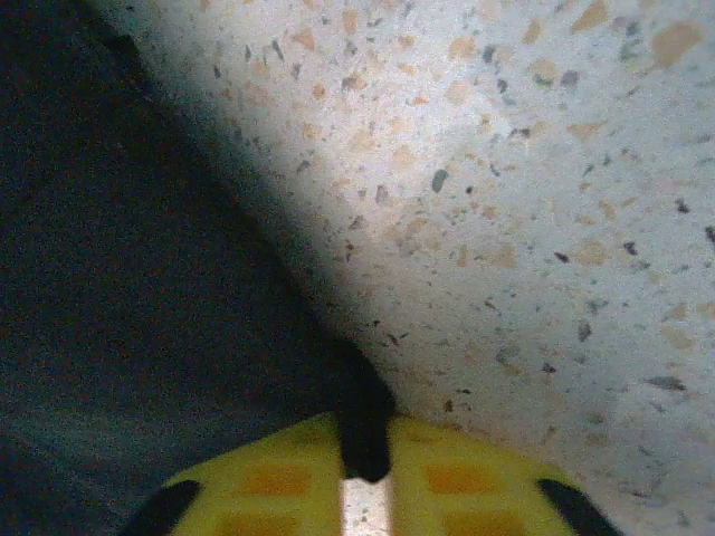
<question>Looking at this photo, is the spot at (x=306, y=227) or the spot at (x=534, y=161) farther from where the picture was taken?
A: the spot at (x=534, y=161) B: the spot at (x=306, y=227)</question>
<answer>B: the spot at (x=306, y=227)</answer>
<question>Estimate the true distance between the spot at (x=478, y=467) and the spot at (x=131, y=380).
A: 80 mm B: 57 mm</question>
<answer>A: 80 mm</answer>
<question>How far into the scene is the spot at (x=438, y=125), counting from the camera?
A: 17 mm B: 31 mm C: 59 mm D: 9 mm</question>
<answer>C: 59 mm</answer>
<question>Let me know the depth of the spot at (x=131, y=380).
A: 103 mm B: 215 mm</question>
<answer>A: 103 mm</answer>
